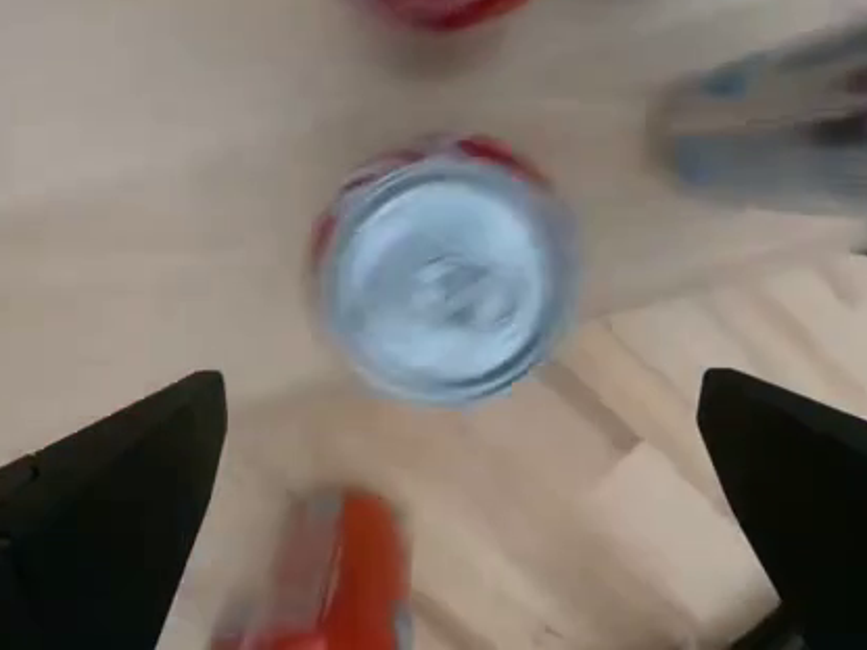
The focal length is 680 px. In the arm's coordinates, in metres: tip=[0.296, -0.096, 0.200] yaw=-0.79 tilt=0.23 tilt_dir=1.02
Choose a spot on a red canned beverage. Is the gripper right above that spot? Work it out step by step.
Red canned beverage: pixel (446, 256)
Going straight down, the gripper lands at: (464, 336)
Error right in the picture ~ -0.005 m
Error up in the picture ~ 0.018 m
Picture right, in the arm's axes = (cos(yaw), sin(yaw)) = (cos(-0.79), sin(-0.79)) = (0.704, -0.710)
Picture up, in the arm's axes = (-sin(yaw), cos(yaw)) = (0.710, 0.704)
Move = error right * picture right + error up * picture up = -0.005 * (0.704, -0.710) + 0.018 * (0.710, 0.704) = (0.009, 0.016) m
New position = tip + move = (0.296, -0.096) + (0.009, 0.016) = (0.305, -0.080) m
Distance to move = sqrt(0.009**2 + 0.016**2) = 0.018 m
Lined up (within 0.02 m)? 0.018 < 0.02, so yes
